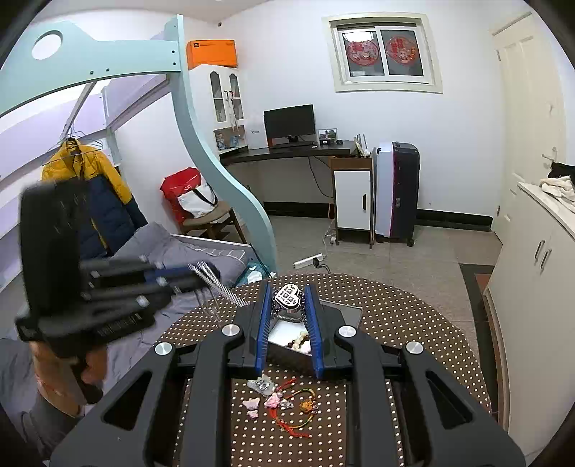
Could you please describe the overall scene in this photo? The photo shows a room with a table covered in a dark spotted cloth, holding a box and several small colourful trinkets. A dark gripper is in the foreground, with part of a person's arm and a blurry black object on the left. Behind the table are a desk with a monitor, a suitcase, white cabinets and a bed with grey bedding.
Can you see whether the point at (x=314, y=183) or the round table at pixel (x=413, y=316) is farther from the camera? the point at (x=314, y=183)
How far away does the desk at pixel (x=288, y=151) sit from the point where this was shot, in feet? 5.6 feet
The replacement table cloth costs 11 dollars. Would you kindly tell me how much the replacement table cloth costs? It costs 11 dollars.
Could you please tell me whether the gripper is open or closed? The gripper looks nearly closed, with its fingertips around a small object.
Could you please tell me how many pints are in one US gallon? Eight pints
